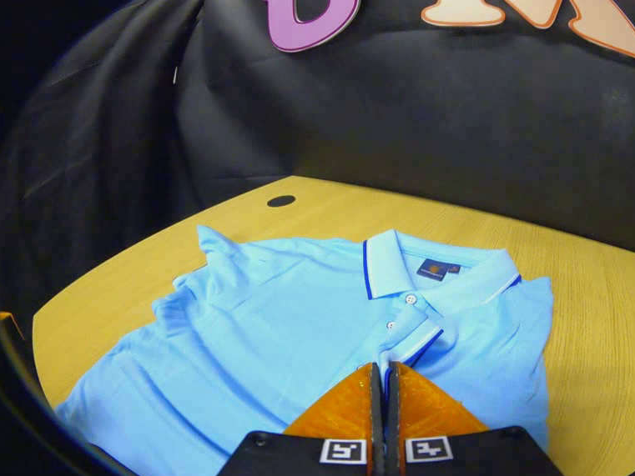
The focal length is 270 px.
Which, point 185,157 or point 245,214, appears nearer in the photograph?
point 245,214

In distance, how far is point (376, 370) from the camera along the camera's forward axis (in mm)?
122

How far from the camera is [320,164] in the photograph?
1.713 feet

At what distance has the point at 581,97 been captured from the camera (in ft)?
0.530

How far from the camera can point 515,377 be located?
0.387 ft

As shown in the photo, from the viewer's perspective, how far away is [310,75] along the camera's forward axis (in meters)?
0.408

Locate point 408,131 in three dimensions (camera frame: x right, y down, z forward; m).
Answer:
(0.132, -0.192, 0.368)

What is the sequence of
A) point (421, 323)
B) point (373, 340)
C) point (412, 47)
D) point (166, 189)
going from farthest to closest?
1. point (166, 189)
2. point (412, 47)
3. point (373, 340)
4. point (421, 323)

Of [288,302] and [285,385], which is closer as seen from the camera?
[285,385]

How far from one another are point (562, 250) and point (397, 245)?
22.5cm

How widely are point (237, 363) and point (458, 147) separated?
1.326ft

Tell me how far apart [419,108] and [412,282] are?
0.292 m

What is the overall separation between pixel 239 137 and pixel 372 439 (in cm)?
68.6

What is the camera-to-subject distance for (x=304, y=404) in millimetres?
143

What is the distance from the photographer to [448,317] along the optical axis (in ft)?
0.623

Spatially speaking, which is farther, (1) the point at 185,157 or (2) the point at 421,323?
(1) the point at 185,157

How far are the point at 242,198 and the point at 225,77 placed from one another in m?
0.370

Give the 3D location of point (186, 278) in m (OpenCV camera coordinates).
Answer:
(-0.161, 0.052, 0.290)

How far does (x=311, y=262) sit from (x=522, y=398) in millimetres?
254

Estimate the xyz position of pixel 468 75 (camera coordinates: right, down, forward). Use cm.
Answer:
(18.5, -26.1, 25.7)

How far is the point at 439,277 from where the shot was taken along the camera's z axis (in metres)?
0.242

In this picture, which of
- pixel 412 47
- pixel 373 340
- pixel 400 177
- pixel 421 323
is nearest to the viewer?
pixel 421 323

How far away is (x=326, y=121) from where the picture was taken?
1.472 ft
